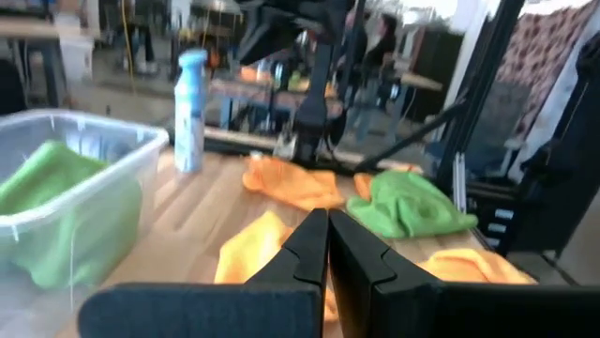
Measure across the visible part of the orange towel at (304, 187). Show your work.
Physical span ≈ 21.2 cm
Edge pixels: (244, 173), (341, 196)
Span in the image = √((341 − 244)² + (196 − 173)²) = 100 px
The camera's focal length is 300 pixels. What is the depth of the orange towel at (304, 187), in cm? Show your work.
Depth = focal length × physical span / span in the image = 300 × 21.2 / 100 = 63.6 cm
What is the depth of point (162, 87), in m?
4.88
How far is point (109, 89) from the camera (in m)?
4.27
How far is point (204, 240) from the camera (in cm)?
46.1
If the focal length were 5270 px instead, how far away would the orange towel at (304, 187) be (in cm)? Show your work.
Depth = focal length × physical span / span in the image = 5270 × 21.2 / 100 = 1117.2 cm
